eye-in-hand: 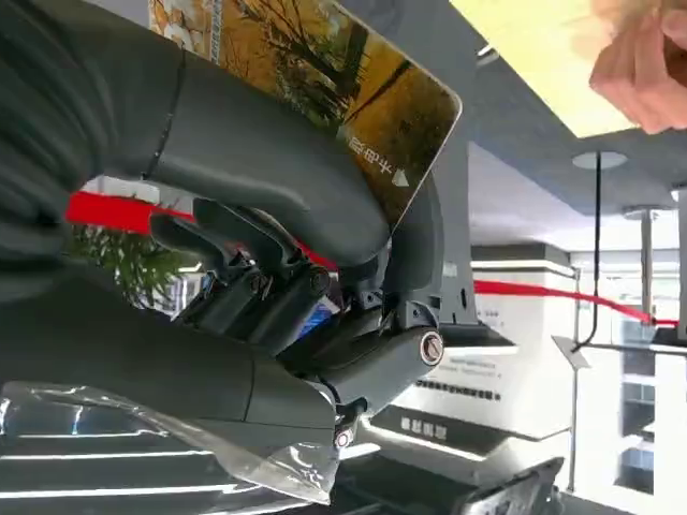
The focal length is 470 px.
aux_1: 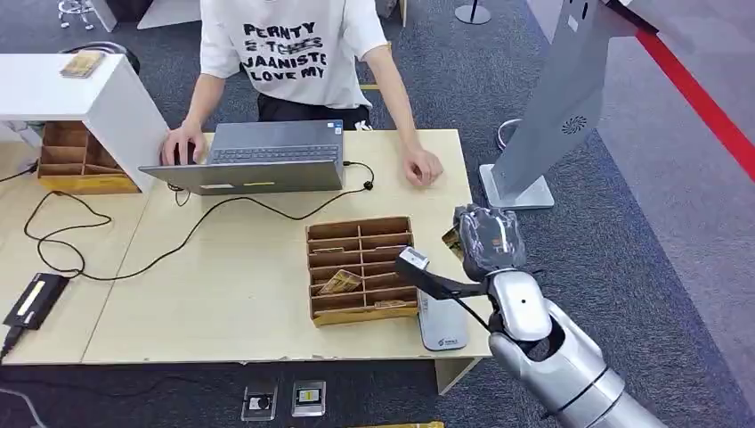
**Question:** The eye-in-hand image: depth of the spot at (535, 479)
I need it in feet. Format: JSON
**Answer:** {"value_ft": 9.0}

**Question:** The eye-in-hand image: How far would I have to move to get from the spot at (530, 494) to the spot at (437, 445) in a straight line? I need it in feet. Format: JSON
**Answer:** {"value_ft": 7.2}

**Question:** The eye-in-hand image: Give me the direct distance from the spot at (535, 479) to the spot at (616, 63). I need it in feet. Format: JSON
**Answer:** {"value_ft": 9.9}

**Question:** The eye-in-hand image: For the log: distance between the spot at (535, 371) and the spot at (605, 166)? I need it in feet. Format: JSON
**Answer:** {"value_ft": 8.3}

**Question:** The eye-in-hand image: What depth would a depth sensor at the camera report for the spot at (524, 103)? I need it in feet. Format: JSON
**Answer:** {"value_ft": 6.2}

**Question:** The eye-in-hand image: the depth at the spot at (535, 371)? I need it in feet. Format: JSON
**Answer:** {"value_ft": 14.3}

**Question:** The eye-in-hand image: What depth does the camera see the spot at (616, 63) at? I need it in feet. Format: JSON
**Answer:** {"value_ft": 1.0}

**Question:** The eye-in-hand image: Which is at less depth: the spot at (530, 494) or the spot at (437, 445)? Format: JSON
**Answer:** {"value": "spot at (530, 494)"}

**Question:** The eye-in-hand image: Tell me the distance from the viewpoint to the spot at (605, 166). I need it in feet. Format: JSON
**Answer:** {"value_ft": 8.1}

